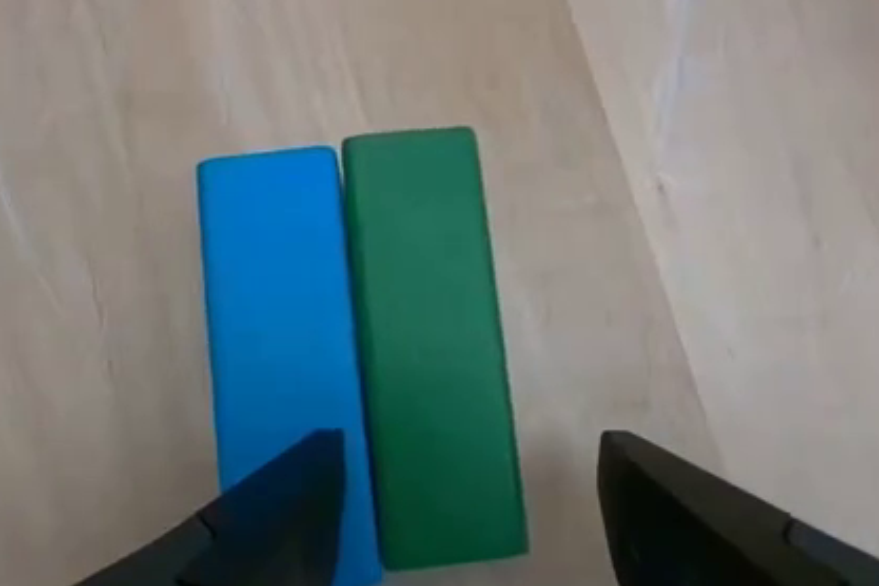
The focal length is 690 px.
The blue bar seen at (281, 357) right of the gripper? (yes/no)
no
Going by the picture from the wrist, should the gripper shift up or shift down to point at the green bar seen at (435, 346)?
up
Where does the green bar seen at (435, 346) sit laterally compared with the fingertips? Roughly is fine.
left: 6 mm
